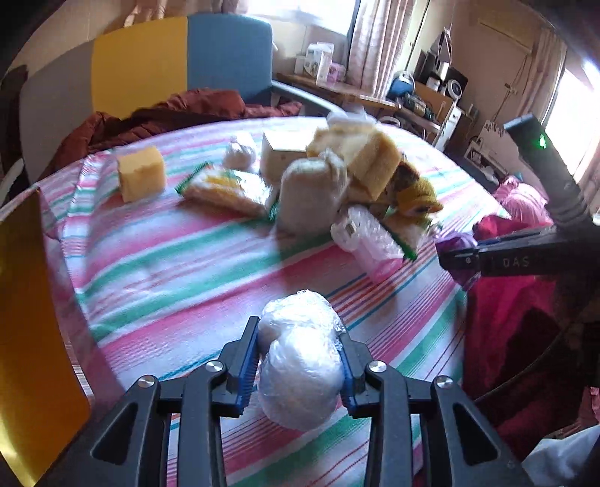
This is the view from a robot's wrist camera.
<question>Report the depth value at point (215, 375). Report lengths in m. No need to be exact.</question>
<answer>Looks like 0.07 meters.</answer>
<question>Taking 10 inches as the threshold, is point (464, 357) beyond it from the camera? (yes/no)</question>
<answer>no</answer>
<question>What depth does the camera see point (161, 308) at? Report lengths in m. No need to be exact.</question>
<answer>Estimated at 0.14 meters.</answer>
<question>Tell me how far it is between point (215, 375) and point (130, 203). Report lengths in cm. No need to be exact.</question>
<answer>Best guess: 23 centimeters.</answer>
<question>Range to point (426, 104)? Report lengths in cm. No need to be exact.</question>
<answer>Its depth is about 146 centimeters.</answer>
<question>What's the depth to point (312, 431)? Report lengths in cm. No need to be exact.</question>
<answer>It's roughly 11 centimeters from the lens.</answer>
